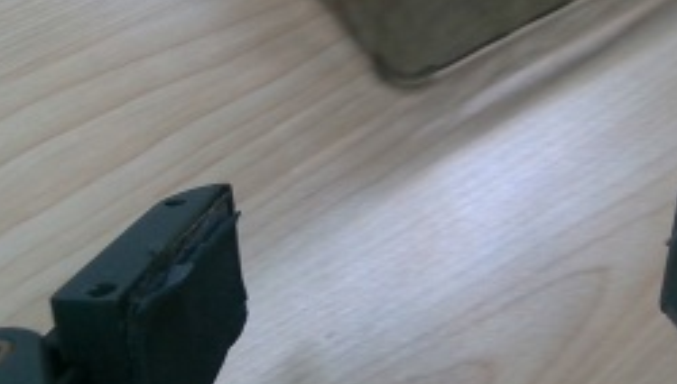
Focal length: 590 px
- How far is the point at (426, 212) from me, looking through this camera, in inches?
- approx. 6.0 in
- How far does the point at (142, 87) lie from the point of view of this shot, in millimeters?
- approx. 176 mm
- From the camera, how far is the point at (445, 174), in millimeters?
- approx. 158 mm
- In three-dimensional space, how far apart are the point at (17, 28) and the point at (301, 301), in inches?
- approx. 4.8 in
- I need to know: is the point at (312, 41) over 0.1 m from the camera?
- yes
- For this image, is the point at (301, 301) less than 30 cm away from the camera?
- yes
